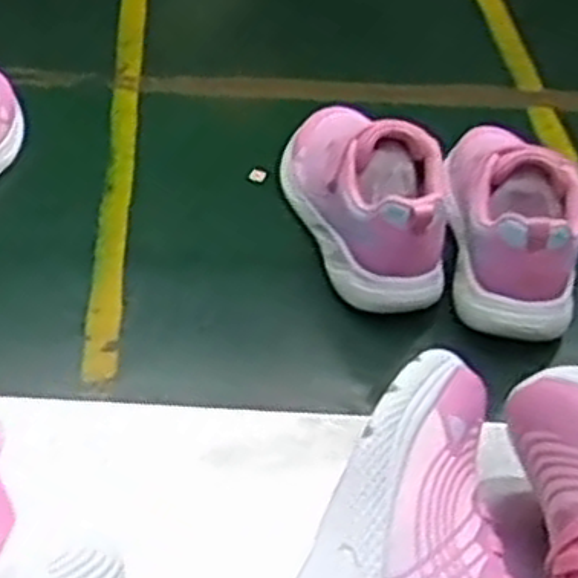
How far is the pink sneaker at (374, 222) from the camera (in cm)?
73.6
